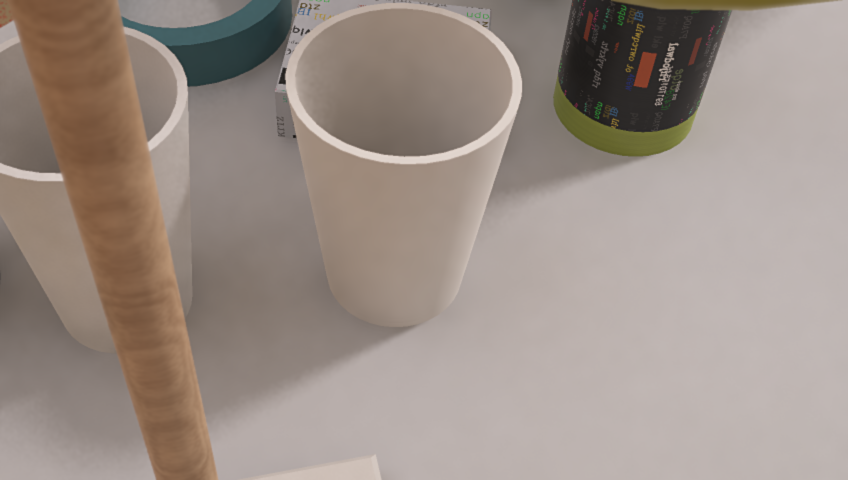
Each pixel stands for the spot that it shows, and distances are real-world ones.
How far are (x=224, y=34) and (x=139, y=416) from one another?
26.9cm

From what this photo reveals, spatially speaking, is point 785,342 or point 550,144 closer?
point 785,342

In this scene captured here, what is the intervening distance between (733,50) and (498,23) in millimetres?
113

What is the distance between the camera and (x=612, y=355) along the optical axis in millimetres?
397

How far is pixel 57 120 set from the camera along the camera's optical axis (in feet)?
0.52

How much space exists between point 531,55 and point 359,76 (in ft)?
0.49

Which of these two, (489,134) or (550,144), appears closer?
(489,134)

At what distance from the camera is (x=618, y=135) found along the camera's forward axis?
1.490 ft

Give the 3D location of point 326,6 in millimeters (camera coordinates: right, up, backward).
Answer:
(-43, 104, -473)

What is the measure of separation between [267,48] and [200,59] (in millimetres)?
34

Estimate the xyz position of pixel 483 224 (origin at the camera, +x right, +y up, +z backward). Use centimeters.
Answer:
(2.4, 0.6, -43.4)

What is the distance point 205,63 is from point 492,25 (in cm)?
13.9

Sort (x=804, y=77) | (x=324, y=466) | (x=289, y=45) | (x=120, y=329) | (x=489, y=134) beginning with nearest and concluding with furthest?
(x=120, y=329)
(x=489, y=134)
(x=324, y=466)
(x=289, y=45)
(x=804, y=77)

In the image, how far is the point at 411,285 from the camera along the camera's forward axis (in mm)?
375

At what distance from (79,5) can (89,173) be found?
0.03 m

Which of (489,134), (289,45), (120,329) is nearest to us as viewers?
(120,329)

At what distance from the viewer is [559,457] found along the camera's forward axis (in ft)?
1.21

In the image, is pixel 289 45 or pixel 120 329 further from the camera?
pixel 289 45

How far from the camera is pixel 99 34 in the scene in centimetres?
14.7

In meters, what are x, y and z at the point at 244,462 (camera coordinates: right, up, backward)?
(-0.061, -0.075, -0.361)

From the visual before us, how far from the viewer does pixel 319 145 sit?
0.32 m

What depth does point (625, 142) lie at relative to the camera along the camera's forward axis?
1.498 ft

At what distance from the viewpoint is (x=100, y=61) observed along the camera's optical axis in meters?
0.15
